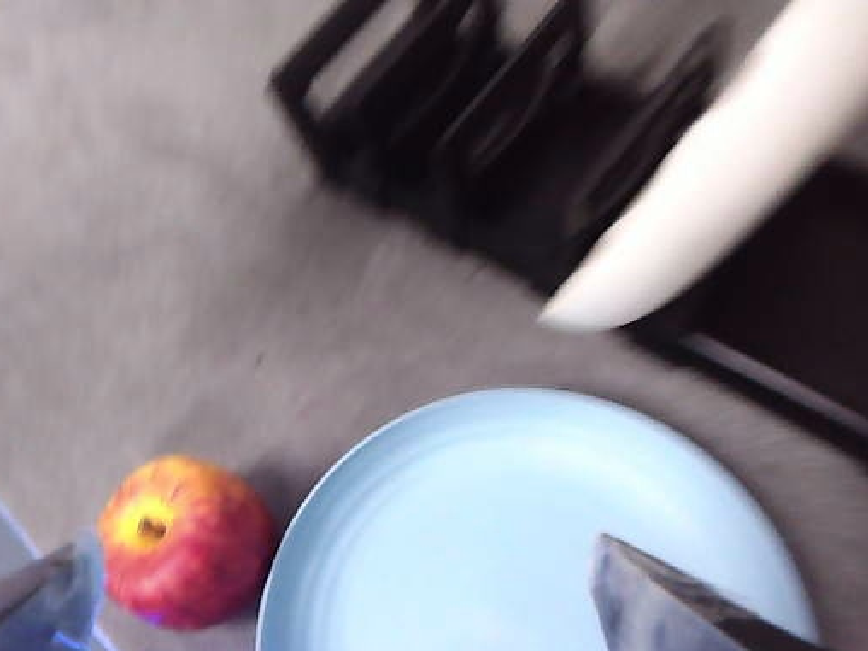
from the fingertips, is the blue plate at (x=429, y=639) under 4 inches away

no

Based on this wrist cam shot, is the apple at (x=187, y=530) left of where the TCP is now?

yes

